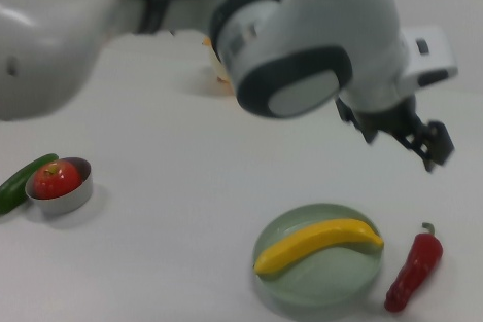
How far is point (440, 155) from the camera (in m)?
0.725
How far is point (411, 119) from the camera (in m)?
0.711
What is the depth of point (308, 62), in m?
0.562
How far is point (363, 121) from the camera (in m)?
0.709
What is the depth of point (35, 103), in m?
0.476
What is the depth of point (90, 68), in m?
0.508
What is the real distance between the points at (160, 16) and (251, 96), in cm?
12.6
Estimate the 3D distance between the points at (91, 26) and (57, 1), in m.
0.032
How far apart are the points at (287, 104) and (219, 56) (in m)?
0.090
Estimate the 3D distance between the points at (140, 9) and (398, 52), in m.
0.253
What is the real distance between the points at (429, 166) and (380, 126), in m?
0.120
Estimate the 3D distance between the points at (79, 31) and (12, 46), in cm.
5.4
